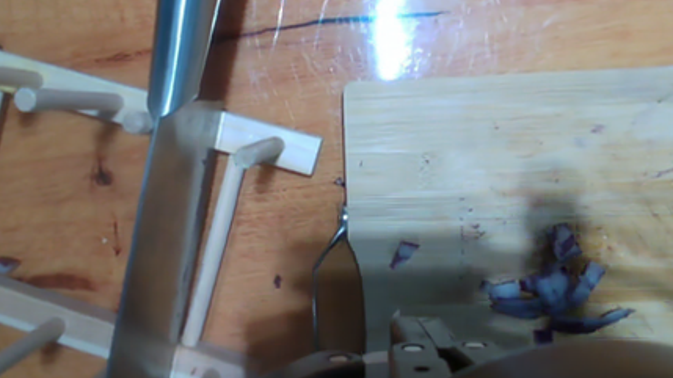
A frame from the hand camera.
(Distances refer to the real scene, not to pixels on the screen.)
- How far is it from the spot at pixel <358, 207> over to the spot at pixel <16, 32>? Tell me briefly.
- I get 20.4 cm.
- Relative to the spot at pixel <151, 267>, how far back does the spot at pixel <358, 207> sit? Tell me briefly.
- The spot at pixel <358, 207> is farther by 5.2 cm.
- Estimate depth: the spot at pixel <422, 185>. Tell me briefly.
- I'd say 34.9 cm.
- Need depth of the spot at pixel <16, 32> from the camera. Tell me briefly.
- Around 36.8 cm.
